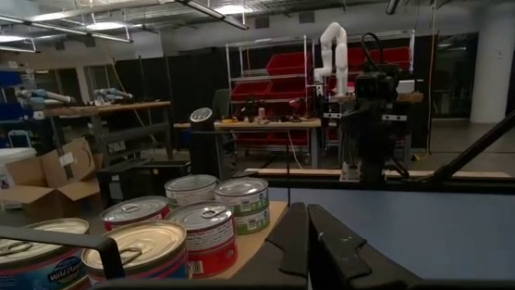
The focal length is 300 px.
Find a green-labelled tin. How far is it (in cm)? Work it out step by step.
Pixel: (241, 192)
Endpoints: (216, 198), (267, 195)
Apparent size = sqrt((267 - 216)^2 + (198 - 195)^2) = 51 px
Real size ≈ 7.8 cm
Depth = focal length * real size / apparent size = 300 * 7.8 / 51 = 45.9 cm
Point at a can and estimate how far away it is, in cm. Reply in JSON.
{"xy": [32, 268], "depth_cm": 25.4}
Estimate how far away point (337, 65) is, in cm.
242.6
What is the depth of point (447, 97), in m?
4.677
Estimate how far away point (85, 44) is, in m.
4.635
